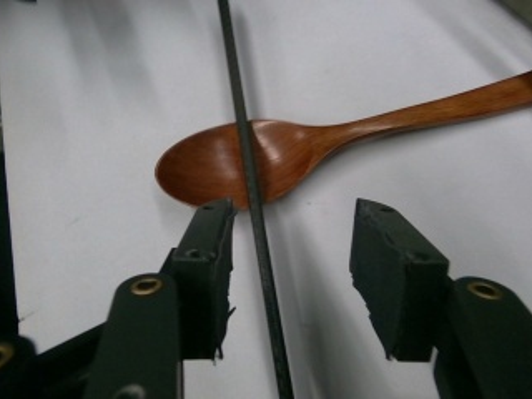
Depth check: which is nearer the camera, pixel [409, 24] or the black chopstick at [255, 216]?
The black chopstick at [255, 216].

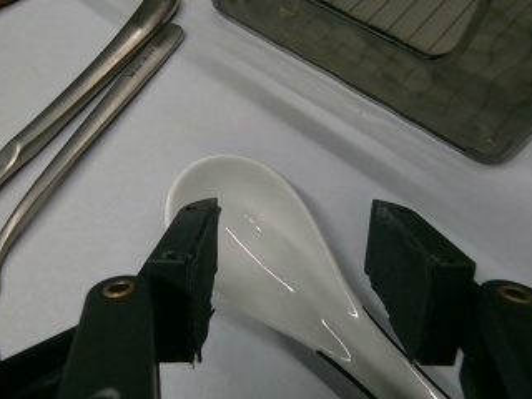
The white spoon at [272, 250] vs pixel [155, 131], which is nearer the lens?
The white spoon at [272, 250].

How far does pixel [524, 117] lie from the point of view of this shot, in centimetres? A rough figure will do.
11 centimeters.

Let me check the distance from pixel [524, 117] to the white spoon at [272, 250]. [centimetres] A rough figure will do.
9 centimeters.

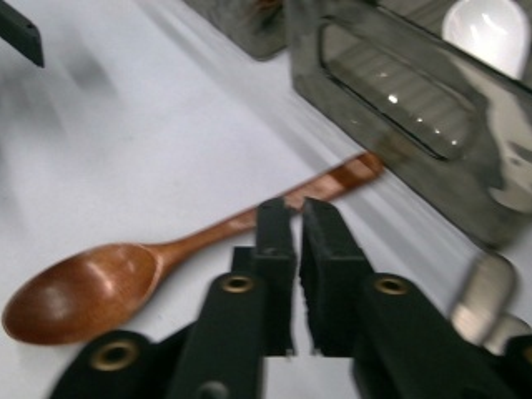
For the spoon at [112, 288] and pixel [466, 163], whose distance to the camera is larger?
The spoon at [112, 288].

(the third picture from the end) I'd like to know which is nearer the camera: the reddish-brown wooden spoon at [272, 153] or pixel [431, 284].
Pixel [431, 284].

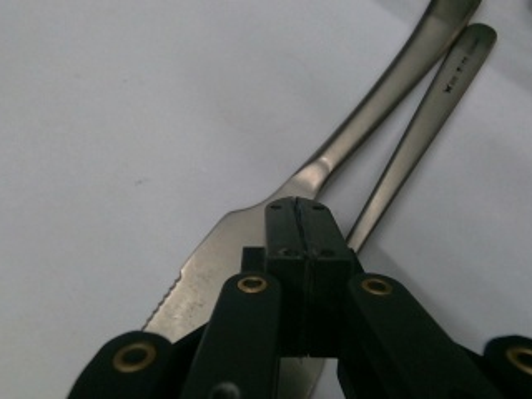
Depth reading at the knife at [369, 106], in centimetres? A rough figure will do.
13 centimeters.

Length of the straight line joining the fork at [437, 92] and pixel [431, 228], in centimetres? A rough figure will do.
5 centimeters.

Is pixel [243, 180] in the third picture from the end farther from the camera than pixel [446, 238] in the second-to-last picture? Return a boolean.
False

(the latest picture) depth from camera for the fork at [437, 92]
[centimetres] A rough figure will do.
13 centimeters.

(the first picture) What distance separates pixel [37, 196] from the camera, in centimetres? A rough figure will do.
18 centimeters.

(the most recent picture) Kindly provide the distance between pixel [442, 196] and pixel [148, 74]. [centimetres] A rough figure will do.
12 centimeters.

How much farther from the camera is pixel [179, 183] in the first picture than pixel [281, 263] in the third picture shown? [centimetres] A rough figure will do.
8 centimeters.

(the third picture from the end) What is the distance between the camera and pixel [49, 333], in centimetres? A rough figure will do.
12 centimeters.

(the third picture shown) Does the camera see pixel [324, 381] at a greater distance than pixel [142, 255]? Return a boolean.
False

